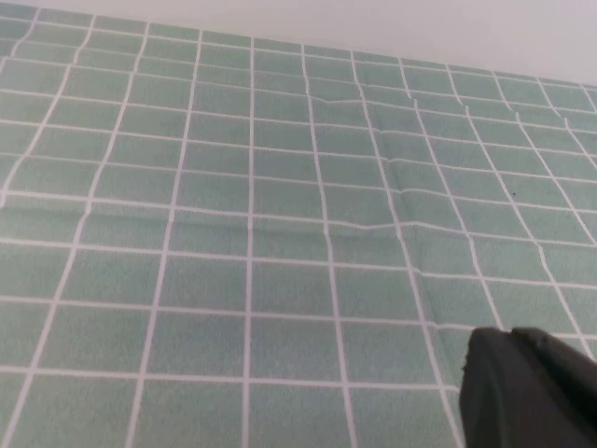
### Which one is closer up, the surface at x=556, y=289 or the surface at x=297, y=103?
the surface at x=556, y=289

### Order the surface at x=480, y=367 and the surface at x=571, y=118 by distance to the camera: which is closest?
the surface at x=480, y=367

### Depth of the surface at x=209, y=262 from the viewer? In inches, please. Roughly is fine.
15 in

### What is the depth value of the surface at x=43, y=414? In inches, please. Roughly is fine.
11 in

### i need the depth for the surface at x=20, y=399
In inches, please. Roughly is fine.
11 in

